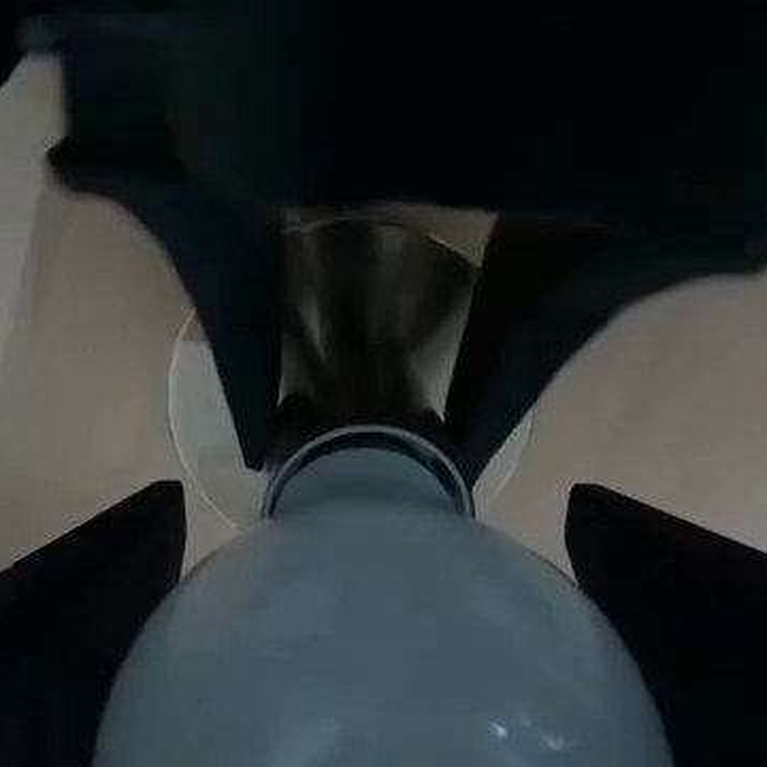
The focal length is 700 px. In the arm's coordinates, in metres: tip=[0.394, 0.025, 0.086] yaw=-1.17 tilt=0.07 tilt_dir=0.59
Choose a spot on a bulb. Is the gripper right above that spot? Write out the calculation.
Bulb: pixel (378, 638)
Where the gripper would land: (371, 504)
Error right in the image ≈ -0.003 m
Error up in the image ≈ 0.010 m, ignoring height (the point only appears below the landing spot because of the viewpoint)
Image right, in the arm's axes = (cos(yaw), sin(yaw)) = (cos(-1.17), sin(-1.17)) = (0.390, -0.921)
Image up, in the arm's axes = (-sin(yaw), cos(yaw)) = (0.921, 0.390)
Move = error right · image right + error up · image up = -0.003 · (0.390, -0.921) + 0.010 · (0.921, 0.390) = (0.008, 0.007) m
Goal = tip + move = (0.394, 0.025) + (0.008, 0.007) = (0.402, 0.032) m
Distance to move = √(0.008² + 0.007²) = 0.011 m
Lined up (within 0.02 m)? 0.011 < 0.02, so yes
